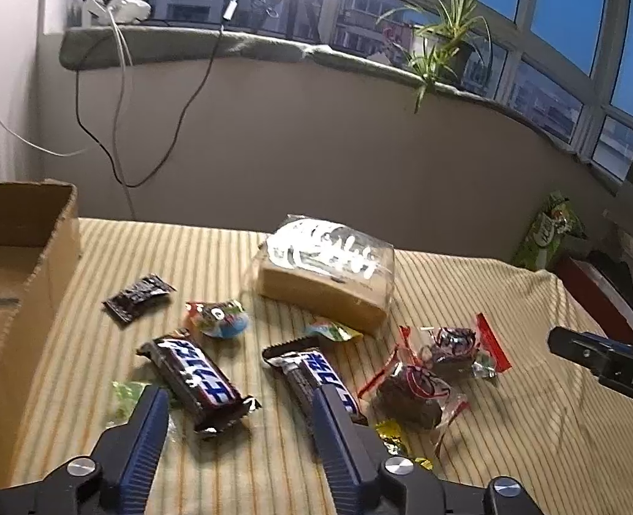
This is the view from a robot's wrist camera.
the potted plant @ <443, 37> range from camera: 62 cm
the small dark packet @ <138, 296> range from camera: 25 cm
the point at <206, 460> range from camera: 17 cm
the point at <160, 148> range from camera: 61 cm
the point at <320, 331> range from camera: 25 cm
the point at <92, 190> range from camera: 61 cm
